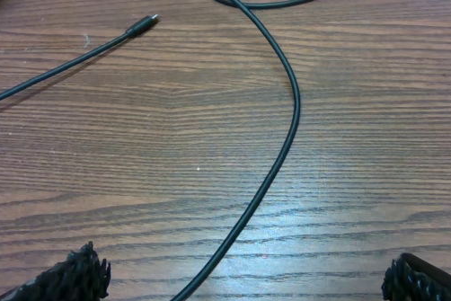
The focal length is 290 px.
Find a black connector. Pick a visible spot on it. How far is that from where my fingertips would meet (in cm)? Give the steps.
Where the fingertips would meet: at (252, 267), depth: about 9.5 cm
Black connector: at (139, 28), depth: about 25.9 cm
Ahead = object depth - fingertip depth = 25.9 - 9.5 = 16.4 cm
Right of the fingertips: about -10.1 cm
Down from the fingertips: about -15.3 cm
Total distance = sqrt(ahead^2 + right^2 + down^2) = sqrt(16.4^2 + (-10.1)^2 + (-15.3)^2) = 24.6 cm
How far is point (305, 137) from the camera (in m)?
0.205
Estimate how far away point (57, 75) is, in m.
0.250
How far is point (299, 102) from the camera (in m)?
0.214
